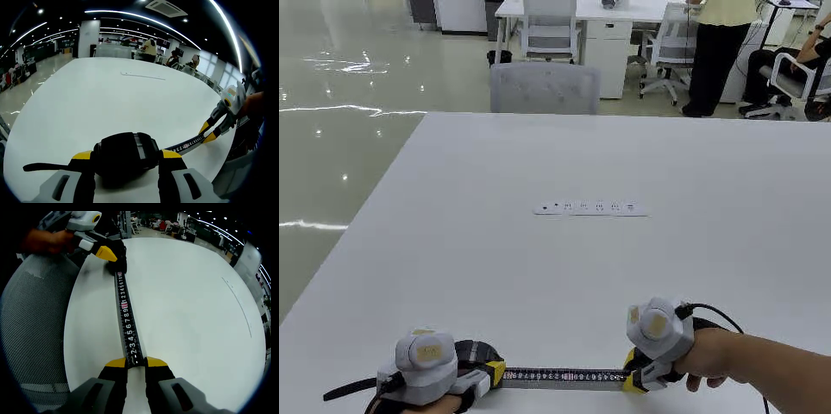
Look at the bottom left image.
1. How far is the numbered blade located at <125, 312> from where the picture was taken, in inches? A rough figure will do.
6
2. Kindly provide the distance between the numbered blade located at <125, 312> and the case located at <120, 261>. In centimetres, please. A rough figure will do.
13
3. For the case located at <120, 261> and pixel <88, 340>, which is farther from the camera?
case located at <120, 261>
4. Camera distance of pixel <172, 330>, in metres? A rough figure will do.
0.15
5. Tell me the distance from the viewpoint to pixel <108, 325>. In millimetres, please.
153
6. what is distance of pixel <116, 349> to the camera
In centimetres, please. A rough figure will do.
13
